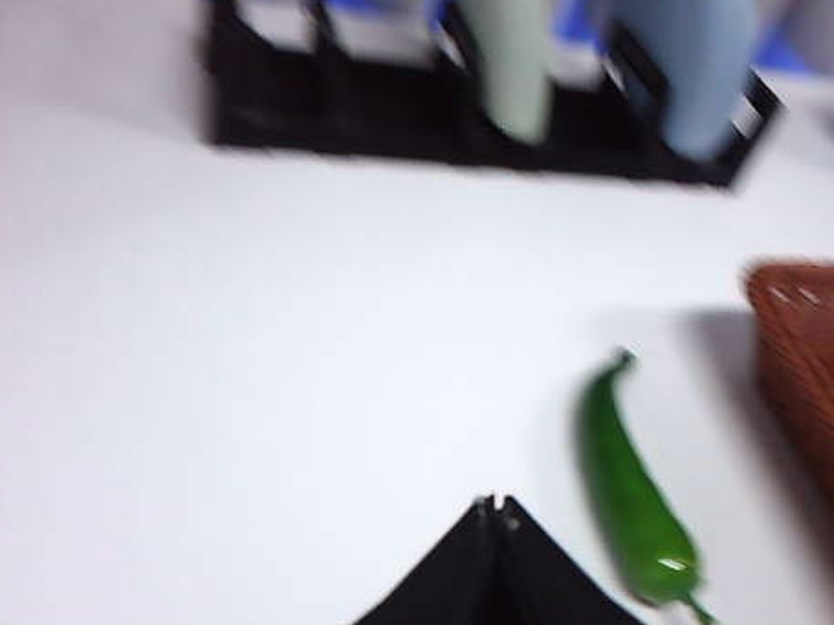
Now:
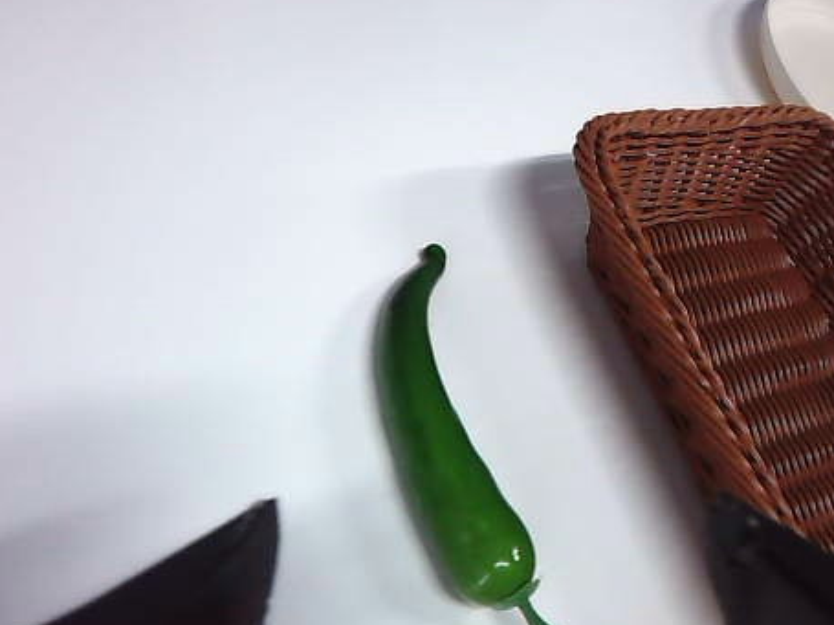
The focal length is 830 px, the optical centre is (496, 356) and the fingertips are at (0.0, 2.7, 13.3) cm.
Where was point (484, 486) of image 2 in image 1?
[660, 504]
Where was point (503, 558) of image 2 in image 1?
[674, 561]
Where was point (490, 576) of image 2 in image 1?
[664, 574]
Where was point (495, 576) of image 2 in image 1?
[668, 575]
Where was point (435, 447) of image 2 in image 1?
[621, 474]
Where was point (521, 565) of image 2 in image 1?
[689, 572]
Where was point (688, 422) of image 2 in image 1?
out of view
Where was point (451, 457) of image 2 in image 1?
[634, 482]
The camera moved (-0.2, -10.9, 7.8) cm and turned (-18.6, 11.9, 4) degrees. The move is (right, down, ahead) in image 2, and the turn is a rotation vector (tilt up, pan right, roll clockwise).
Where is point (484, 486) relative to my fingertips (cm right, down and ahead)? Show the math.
In image 1: (660, 504)
Lens distortion: small
Without the rotation = (660, 504) rotated by (18.6, -11.9, -4) degrees = (484, 226)
Parallax in y = 226 - 486 = -260 px
Pixels from centre = 226 - 356 = -130 px
Depth = (focal length · move down - pixels from centre · move ahead) / parallax = (830 · (-10.9) - (-130) · 7.8) / (-260) = (-9047 - (-1014)) / (-260) = -8033 / (-260) = 30.9 cm
Right of the camera = (x - centre x) · depth / focal length = (484 - 496) · 30.9 / 830 = -0.4 cm
Down from the camera = (y - centre y) · depth / focal length = (486 - 356) · 30.9 / 830 = 4.8 cm
From the fingertips = (right, down, depth) - fingertips = (-0.4, 4.8, 30.9) - (0.0, 2.7, 13.3) = (-0.4, 2.1, 17.6) cm
Would closing now pinch that exact spot? no
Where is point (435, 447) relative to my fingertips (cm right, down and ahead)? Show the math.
In image 1: (621, 474)
Lens distortion: small
Without the rotation = (621, 474) rotated by (18.6, -11.9, -4) degrees = (445, 198)
Parallax in y = 198 - 447 = -249 px
Pixels from centre = 198 - 356 = -158 px
Depth = (focal length · move down - pixels from centre · move ahead) / parallax = (830 · (-10.9) - (-158) · 7.8) / (-249) = (-9047 - (-1232.4)) / (-249) = -7814.6 / (-249) = 31.4 cm
Right of the camera = (x - centre x) · depth / focal length = (435 - 496) · 31.4 / 830 = -2.3 cm
Down from the camera = (y - centre y) · depth / focal length = (447 - 356) · 31.4 / 830 = 3.4 cm
From the fingertips = (right, down, depth) - fingertips = (-2.3, 3.4, 31.4) - (0.0, 2.7, 13.3) = (-2.3, 0.7, 18.1) cm
Would closing now pinch that exact spot? no
